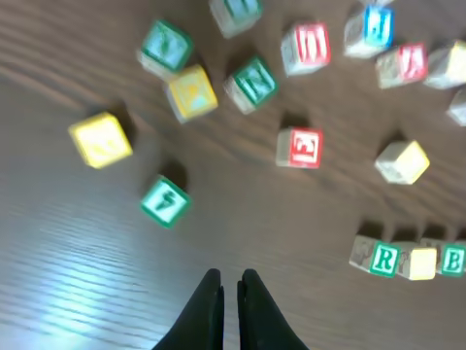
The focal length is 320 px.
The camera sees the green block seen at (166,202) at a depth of 24 cm.
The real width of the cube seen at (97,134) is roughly 3 cm.
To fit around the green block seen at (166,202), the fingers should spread 3 cm.
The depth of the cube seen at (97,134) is 23 cm.
